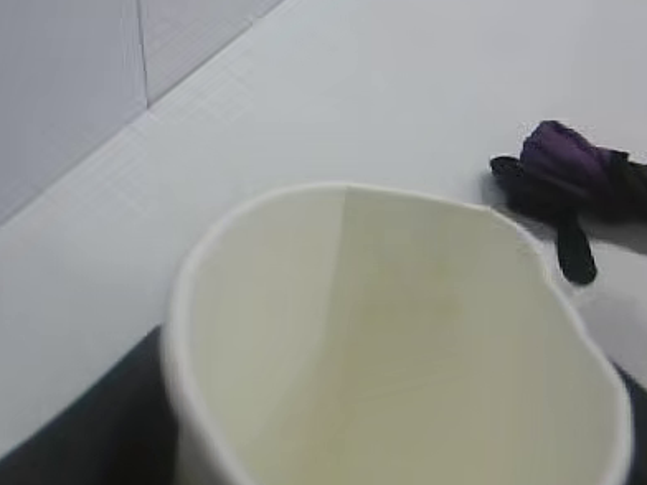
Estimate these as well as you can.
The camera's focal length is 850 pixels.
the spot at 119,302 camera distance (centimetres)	39.8
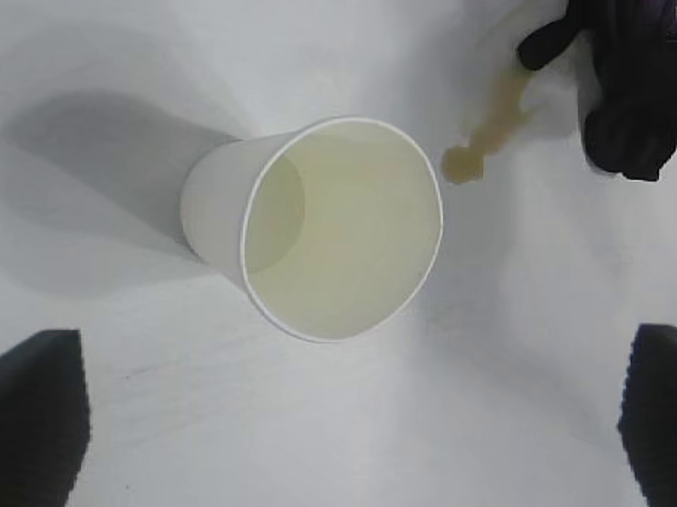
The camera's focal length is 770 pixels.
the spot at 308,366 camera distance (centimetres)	32.4
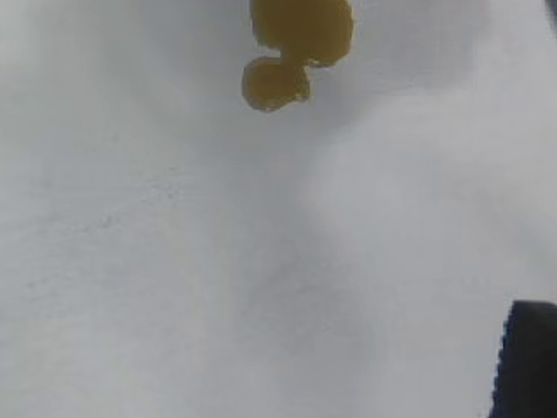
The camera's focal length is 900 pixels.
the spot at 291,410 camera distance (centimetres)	32.7
